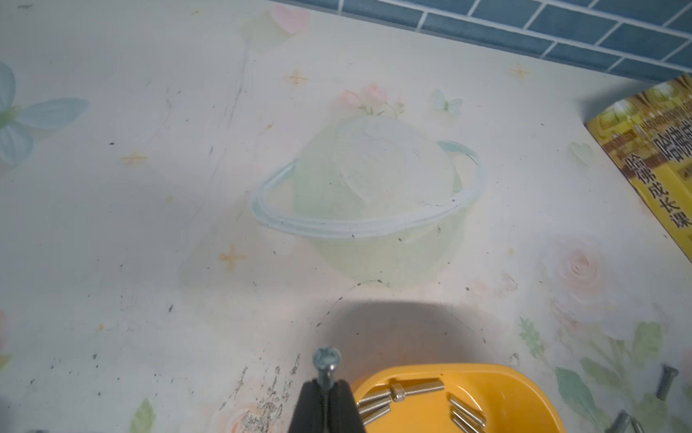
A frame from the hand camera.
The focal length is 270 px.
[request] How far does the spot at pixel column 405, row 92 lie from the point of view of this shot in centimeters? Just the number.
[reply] 36.5
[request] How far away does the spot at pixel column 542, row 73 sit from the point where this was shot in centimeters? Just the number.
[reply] 44.3
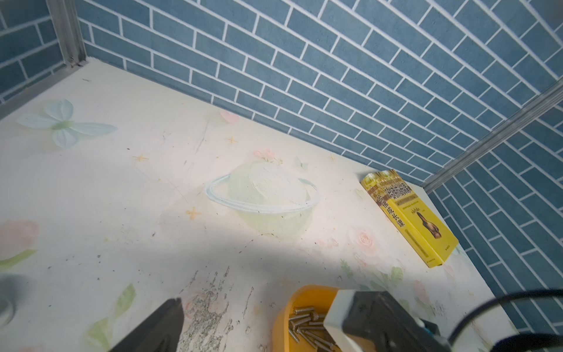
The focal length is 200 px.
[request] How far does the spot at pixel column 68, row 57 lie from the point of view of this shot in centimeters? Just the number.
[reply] 45.6
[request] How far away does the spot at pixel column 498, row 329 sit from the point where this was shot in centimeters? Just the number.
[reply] 47.4
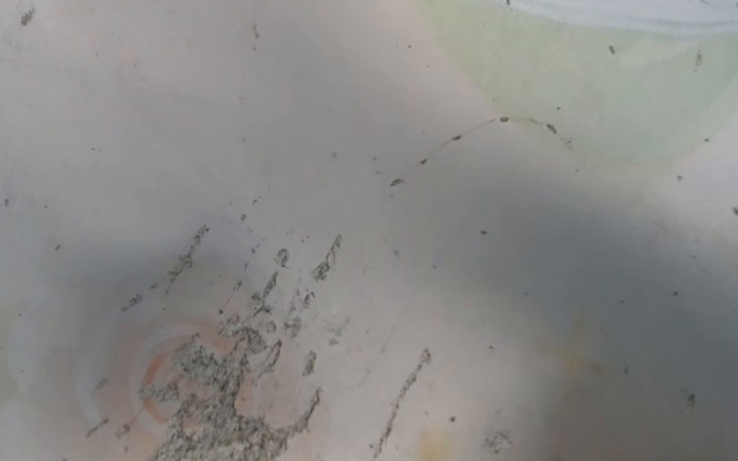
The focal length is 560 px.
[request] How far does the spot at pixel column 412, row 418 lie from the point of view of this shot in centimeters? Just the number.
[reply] 18.8
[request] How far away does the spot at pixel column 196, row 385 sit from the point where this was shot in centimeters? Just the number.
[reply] 15.7
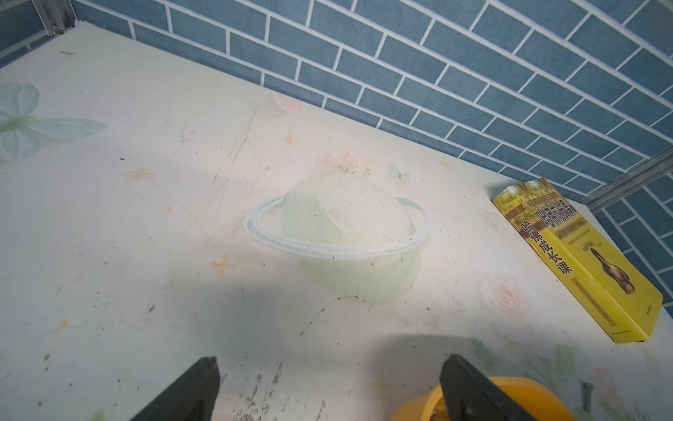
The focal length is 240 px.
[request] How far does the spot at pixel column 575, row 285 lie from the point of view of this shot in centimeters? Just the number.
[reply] 38.7
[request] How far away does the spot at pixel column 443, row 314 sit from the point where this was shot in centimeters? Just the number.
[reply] 28.7
